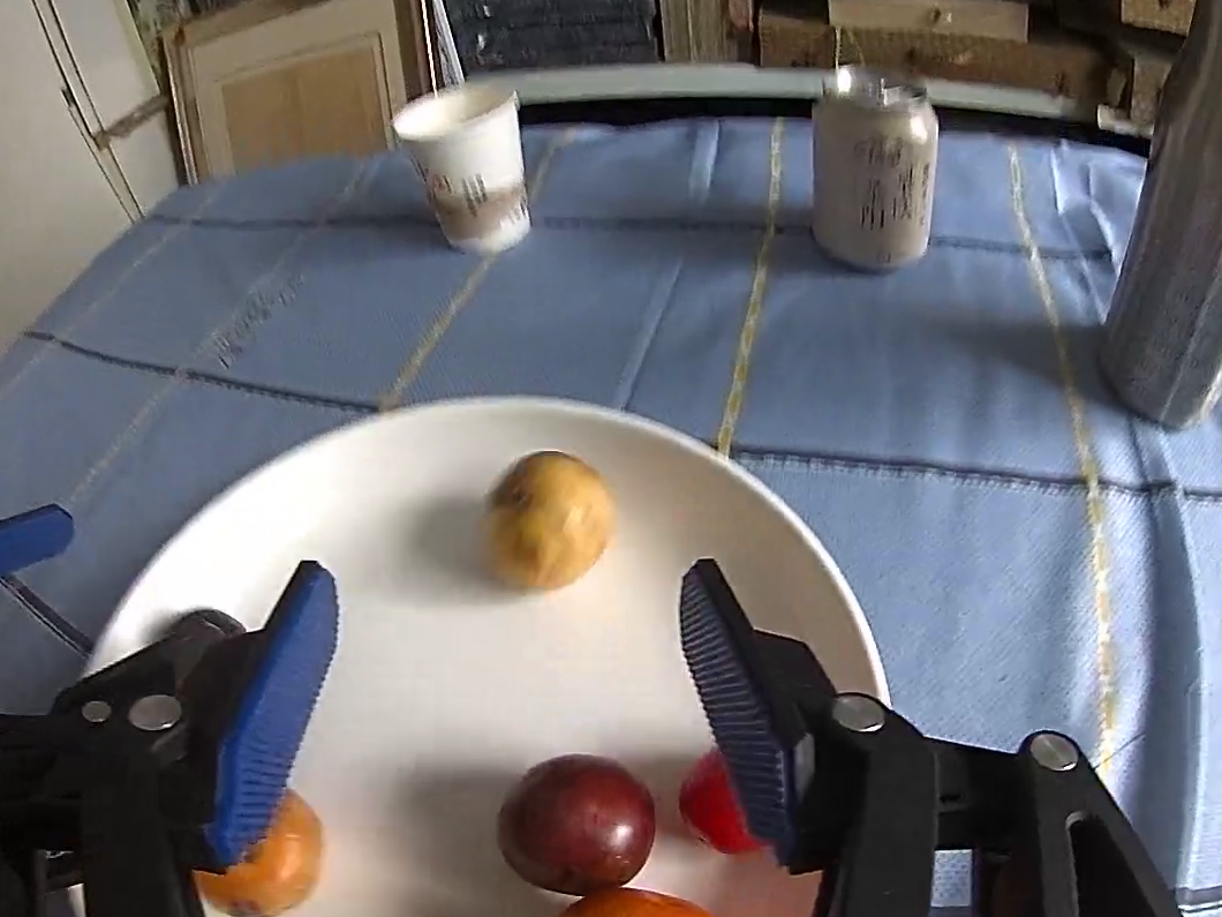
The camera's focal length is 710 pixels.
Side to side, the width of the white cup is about 5.9 cm.
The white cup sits 36.2 cm from the camera.
